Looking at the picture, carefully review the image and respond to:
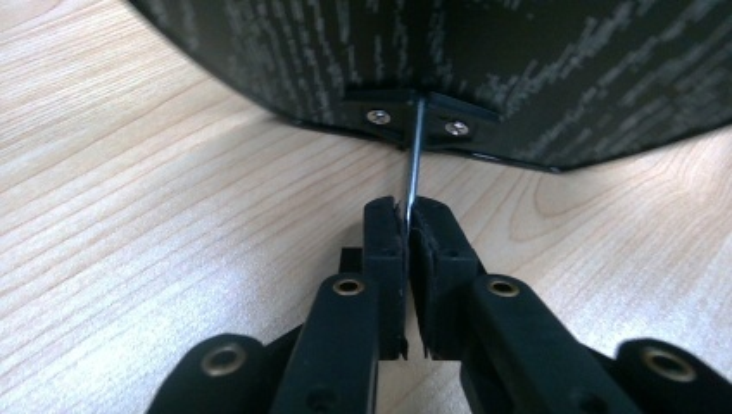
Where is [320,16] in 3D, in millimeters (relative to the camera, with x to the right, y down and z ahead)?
(-8, -35, 68)

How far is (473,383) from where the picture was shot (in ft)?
0.218

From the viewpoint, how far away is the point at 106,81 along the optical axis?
148mm

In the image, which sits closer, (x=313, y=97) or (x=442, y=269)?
(x=442, y=269)

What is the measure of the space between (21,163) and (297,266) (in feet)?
0.335

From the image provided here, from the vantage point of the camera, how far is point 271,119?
141 millimetres

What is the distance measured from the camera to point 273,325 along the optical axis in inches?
3.98

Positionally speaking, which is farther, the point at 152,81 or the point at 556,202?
the point at 152,81

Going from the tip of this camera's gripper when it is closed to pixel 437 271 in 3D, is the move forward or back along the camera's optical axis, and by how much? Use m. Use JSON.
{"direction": "back", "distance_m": 0.041}

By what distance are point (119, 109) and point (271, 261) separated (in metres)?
0.089

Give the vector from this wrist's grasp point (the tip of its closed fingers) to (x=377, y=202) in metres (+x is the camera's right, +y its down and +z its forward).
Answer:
(-0.007, -0.009, -0.017)

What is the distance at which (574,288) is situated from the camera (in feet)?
0.361

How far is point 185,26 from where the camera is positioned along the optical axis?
0.073m

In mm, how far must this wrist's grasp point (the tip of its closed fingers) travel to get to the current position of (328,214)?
23

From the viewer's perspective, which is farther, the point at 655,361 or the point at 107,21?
the point at 107,21

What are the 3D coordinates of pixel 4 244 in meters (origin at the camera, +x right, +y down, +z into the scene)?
(-0.107, 0.011, 0.110)

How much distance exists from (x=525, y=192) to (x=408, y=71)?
7.1 cm

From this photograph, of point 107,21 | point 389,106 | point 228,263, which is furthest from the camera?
point 107,21

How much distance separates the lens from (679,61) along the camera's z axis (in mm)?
63

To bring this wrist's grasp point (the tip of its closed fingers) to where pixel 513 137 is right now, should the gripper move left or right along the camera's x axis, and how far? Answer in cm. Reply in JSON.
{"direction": "right", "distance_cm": 3.0}

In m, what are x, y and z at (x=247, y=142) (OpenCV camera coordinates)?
(-0.043, -0.024, 0.135)

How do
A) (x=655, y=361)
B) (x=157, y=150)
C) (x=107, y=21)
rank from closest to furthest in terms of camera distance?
1. (x=655, y=361)
2. (x=157, y=150)
3. (x=107, y=21)

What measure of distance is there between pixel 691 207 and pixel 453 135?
0.095 metres

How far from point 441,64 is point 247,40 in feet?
0.130

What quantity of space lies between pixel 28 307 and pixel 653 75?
0.510ft

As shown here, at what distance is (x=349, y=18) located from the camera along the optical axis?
2.65 inches

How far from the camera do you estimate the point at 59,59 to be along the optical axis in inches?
6.05
